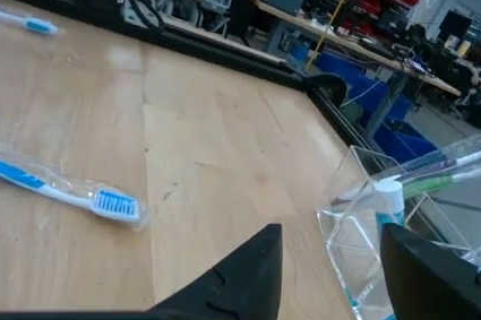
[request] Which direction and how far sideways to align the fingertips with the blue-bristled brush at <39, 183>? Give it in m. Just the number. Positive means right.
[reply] -0.183
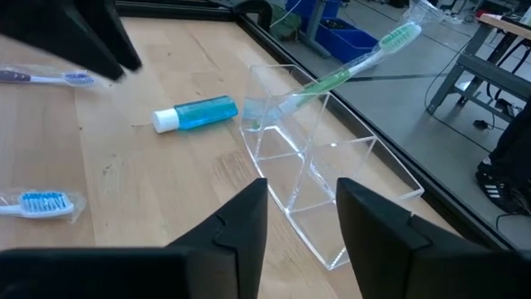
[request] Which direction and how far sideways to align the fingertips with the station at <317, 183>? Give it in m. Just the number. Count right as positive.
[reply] 0.034
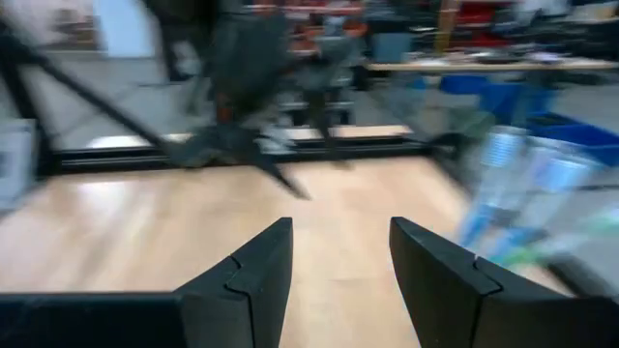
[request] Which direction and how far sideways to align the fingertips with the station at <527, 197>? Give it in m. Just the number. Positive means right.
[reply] 0.179
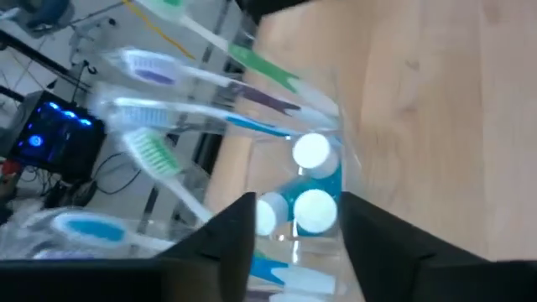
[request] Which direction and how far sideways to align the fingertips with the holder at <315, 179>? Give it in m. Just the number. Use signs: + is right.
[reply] 0.017
